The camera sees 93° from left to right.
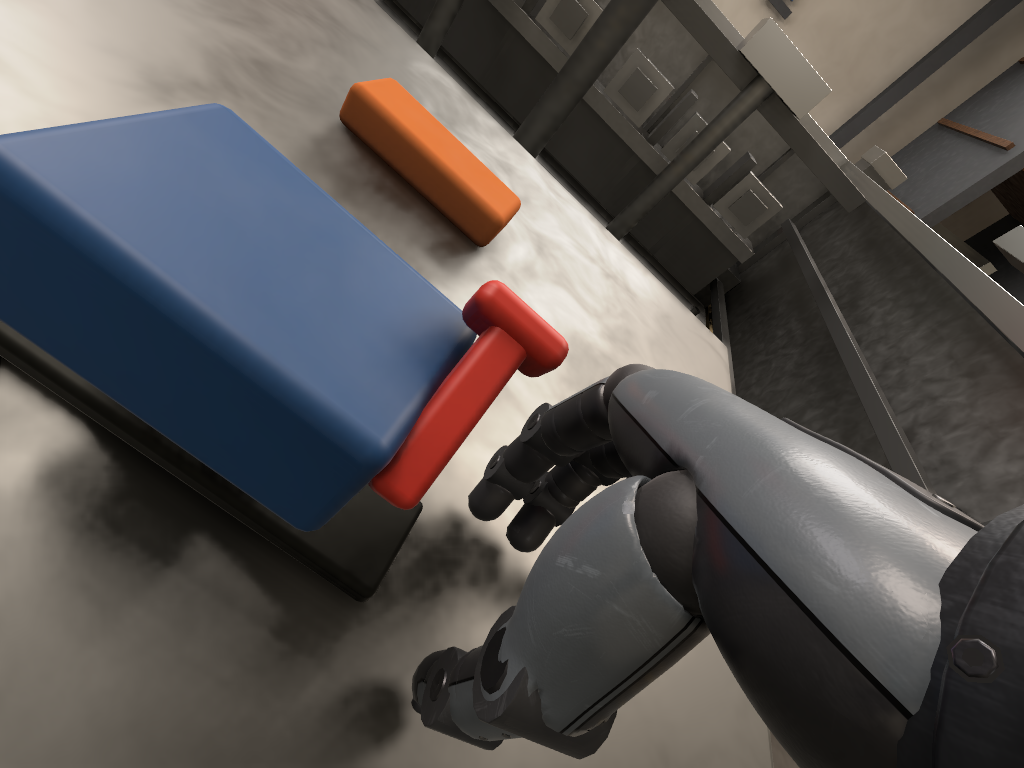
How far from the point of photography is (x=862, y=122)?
510.6 cm

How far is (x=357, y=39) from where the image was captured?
38.2 cm

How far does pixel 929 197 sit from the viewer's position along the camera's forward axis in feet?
13.542

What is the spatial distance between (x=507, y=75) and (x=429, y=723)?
119.63 inches

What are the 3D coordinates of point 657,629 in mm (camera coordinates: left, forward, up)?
(-24, 80, -40)

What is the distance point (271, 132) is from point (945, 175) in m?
5.716

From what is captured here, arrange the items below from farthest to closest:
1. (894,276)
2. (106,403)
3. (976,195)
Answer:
(976,195)
(894,276)
(106,403)

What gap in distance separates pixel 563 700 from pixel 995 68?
24.738ft

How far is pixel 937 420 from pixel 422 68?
65.61 inches

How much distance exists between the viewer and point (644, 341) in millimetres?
408

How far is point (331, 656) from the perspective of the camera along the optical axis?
0.144 m

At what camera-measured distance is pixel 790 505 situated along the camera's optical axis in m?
0.065

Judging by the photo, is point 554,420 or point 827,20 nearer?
point 554,420

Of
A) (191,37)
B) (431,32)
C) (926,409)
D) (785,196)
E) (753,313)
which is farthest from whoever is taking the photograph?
(785,196)

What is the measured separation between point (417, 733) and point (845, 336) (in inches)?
77.86

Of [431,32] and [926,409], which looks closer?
[926,409]

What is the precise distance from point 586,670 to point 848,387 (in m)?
2.056

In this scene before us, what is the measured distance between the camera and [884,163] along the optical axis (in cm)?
262.6

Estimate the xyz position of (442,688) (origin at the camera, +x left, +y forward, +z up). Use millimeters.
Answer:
(17, 121, -76)

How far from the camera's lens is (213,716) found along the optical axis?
12.1cm

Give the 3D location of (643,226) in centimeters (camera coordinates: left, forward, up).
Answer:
(-77.0, 284.6, 92.2)

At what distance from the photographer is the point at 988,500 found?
1.157 meters

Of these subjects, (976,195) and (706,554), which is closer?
(706,554)
